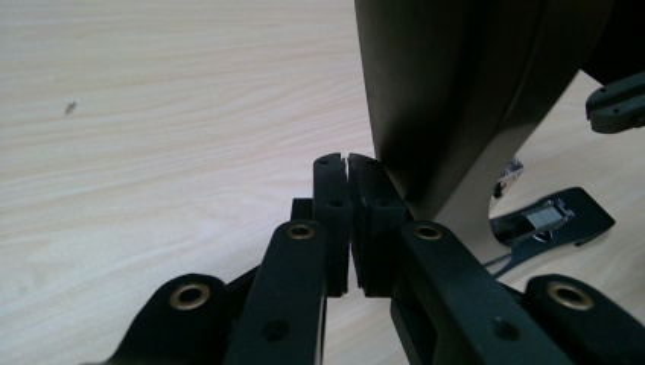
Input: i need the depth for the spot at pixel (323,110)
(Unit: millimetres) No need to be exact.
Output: 336
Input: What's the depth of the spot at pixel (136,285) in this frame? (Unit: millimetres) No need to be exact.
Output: 201
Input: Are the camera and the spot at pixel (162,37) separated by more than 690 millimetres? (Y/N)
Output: N
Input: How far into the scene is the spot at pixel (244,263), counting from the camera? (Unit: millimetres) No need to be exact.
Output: 223
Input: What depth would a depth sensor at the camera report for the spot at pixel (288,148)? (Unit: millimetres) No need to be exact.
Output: 295
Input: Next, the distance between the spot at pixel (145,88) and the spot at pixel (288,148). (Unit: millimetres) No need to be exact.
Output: 144
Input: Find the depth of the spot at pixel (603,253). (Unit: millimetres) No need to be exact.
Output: 298
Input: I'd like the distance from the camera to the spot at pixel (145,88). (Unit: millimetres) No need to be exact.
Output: 303
